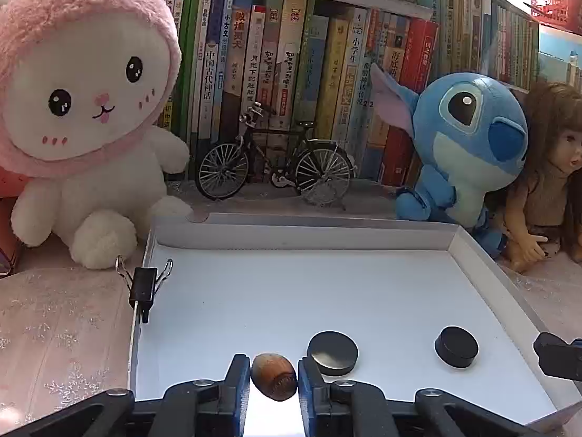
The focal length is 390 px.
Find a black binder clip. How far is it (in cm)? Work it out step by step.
Pixel: (141, 284)
Endpoints: (141, 322), (143, 267)
Span in pixels = √((143 - 141)² + (322 - 267)²) = 55 px
Actual span ≈ 3.6 cm
Distance = focal length · actual span / span in pixels = 390 · 3.6 / 55 = 25.5 cm
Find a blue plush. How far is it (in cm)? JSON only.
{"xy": [467, 126], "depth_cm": 33.0}
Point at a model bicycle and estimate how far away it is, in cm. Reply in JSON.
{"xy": [317, 167], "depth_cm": 42.4}
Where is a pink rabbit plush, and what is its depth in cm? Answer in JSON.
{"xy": [71, 72], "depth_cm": 19.4}
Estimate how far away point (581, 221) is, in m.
0.43
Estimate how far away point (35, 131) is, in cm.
20.6
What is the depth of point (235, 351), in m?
0.25
